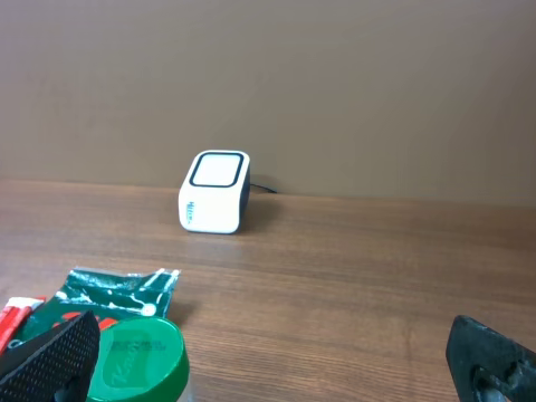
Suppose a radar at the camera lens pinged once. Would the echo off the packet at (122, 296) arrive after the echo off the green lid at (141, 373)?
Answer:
yes
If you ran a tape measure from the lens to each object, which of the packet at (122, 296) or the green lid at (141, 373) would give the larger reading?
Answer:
the packet
